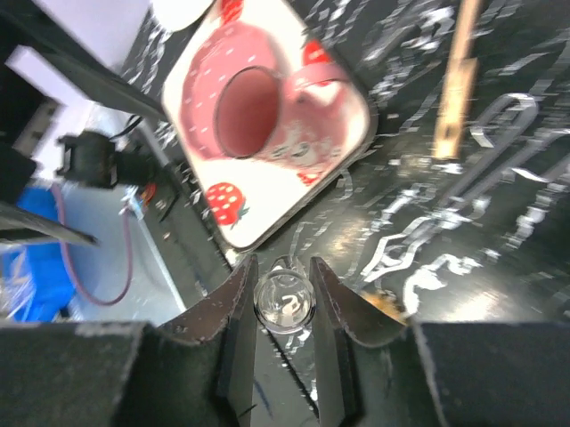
which farther point column 440, row 248 or point column 314, row 387:
point column 314, row 387
estimated 3D distance, point column 239, row 381 to point column 325, row 123 (m):
0.303
closer to camera (point column 239, row 381 vs point column 493, row 36):
point column 239, row 381
depth of point column 123, row 61 (m):
0.745
